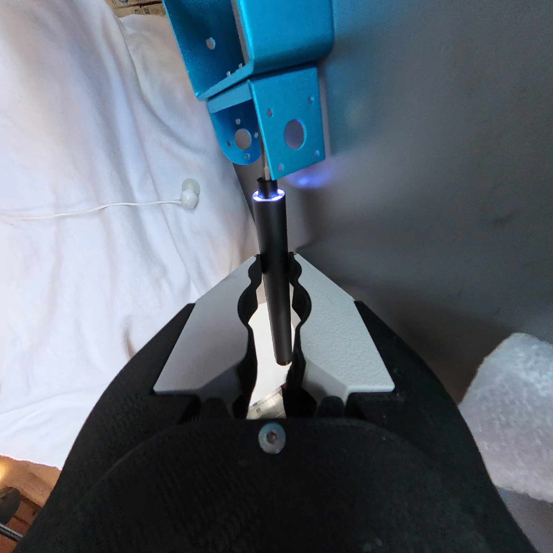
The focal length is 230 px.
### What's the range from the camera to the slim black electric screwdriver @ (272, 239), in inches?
4.8in

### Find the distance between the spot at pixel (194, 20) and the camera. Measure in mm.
85mm

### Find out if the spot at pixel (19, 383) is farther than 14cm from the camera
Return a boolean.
true

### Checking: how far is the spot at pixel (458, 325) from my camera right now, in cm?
6.7cm

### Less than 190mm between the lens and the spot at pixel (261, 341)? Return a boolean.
false

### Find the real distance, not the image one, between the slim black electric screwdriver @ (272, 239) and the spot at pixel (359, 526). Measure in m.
0.104m

